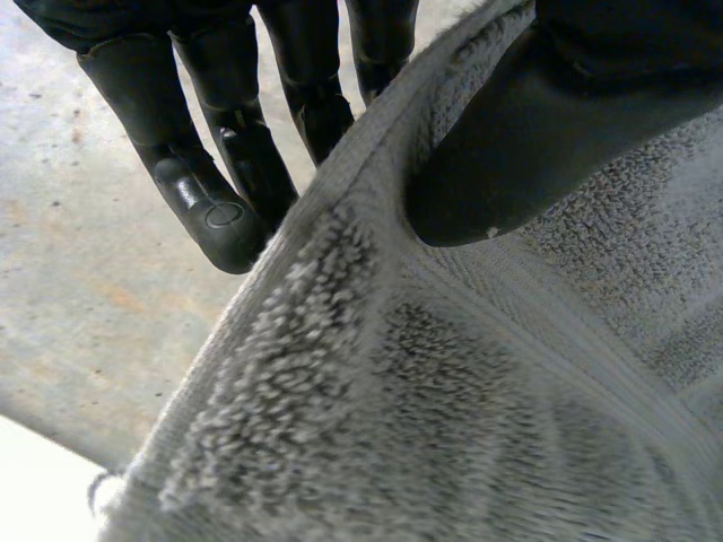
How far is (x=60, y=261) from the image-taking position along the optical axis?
657mm

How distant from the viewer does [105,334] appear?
0.656m

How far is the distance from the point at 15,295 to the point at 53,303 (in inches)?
2.18

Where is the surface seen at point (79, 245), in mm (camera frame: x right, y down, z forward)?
(-425, -44, 662)

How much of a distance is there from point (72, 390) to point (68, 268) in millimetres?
181

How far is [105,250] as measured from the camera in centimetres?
66.5

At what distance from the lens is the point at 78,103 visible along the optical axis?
2.217ft

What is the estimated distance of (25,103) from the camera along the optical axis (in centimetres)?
66.8

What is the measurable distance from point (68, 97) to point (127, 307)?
33.7 centimetres

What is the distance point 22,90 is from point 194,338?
0.459 meters

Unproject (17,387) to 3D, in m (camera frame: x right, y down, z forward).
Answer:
(-0.503, 0.165, 0.641)

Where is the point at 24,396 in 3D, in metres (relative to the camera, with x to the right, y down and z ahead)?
(-0.493, 0.178, 0.640)

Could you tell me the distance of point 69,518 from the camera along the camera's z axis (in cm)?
61.7

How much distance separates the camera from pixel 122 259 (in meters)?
0.666

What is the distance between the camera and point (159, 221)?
0.675 metres

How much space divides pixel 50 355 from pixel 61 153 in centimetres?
30.5

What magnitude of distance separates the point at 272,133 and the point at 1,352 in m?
0.516

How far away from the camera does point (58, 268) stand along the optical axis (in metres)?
0.657
